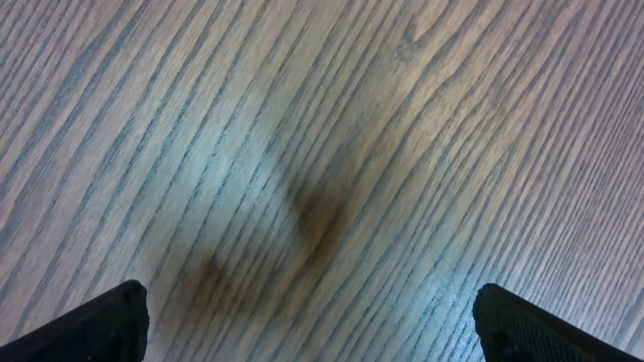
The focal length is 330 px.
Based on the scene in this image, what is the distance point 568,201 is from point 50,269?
0.780 ft

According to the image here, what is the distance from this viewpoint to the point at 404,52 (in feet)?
0.49

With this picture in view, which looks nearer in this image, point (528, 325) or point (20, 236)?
point (528, 325)

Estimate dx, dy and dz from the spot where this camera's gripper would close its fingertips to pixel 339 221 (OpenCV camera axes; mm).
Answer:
(9, -16, 53)

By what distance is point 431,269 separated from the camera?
0.15 m

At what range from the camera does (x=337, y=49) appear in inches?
5.85

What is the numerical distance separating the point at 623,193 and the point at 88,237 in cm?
25.0

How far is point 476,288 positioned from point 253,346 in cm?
10.6

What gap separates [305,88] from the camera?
0.482ft

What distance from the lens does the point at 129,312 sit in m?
0.08

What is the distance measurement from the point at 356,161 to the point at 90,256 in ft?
0.41

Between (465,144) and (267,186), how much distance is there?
94 millimetres

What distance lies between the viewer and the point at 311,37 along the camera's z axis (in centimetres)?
14.8

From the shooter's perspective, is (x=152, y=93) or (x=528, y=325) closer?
(x=528, y=325)

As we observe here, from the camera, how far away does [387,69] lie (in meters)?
0.15

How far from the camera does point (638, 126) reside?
160mm

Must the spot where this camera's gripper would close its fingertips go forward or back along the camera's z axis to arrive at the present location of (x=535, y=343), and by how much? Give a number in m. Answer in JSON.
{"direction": "back", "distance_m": 0.026}

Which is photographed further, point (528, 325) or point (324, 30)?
point (324, 30)

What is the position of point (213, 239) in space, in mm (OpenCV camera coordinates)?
(-46, 26, 143)

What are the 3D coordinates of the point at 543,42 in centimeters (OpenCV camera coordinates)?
(10.9, -6.6, 15.7)

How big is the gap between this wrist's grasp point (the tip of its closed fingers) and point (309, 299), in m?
0.06

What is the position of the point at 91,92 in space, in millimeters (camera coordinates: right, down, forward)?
(-99, -38, 140)

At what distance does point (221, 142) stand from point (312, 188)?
4.5 cm

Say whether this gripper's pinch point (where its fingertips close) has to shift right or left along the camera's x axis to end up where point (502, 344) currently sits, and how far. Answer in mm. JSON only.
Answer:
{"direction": "right", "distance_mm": 47}

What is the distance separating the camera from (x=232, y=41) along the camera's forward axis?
14.5 centimetres
